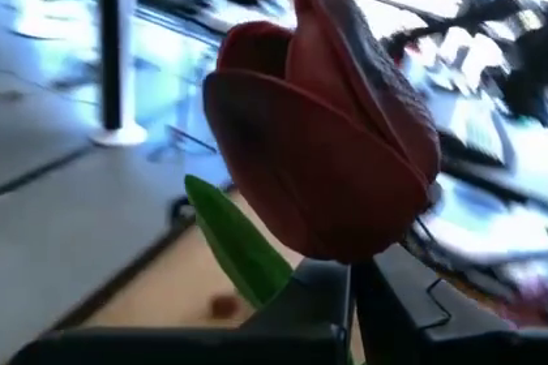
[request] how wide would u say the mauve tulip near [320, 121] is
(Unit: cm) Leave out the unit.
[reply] 4.6
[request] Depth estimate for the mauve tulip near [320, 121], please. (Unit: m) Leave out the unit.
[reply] 0.086
